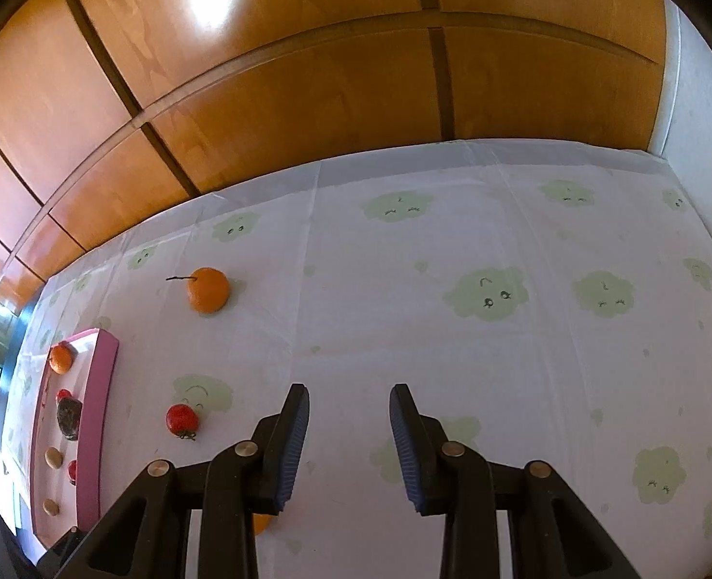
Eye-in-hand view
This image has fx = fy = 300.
<question>Let me know the depth of the point at column 257, row 164. I need it in inches. Leave out the unit.</question>
<answer>14.7</answer>
<question>Check whether the distance from the camera to the point at column 377, row 234 is below 20 in. Write 1 for yes and 0 for no.</question>
<answer>1</answer>
<question>Which one is more in the foreground, the point at column 488, row 148 or the point at column 363, row 308?</question>
<answer>point at column 363, row 308</answer>
<question>Looking at this photo, what's the depth of the point at column 163, row 417 (inches)? Leave out the unit.</question>
<answer>7.8</answer>
<question>Estimate how far the point at column 257, row 164 lies from the point at column 163, row 417 in the physical scene. I need it in inches. Leave out the unit.</question>
<answer>13.2</answer>
<question>Guess how far the point at column 449, row 138 is from the lens. I need it in inches. Leave out the unit.</question>
<answer>13.5</answer>
<question>Give the depth of the point at column 377, row 98 relative to the camera. I need it in inches. Leave out the unit.</question>
<answer>11.9</answer>
<question>Say how far the point at column 377, row 234 is from the point at column 449, row 138. I need it in inches. Leave out the unit.</question>
<answer>8.0</answer>
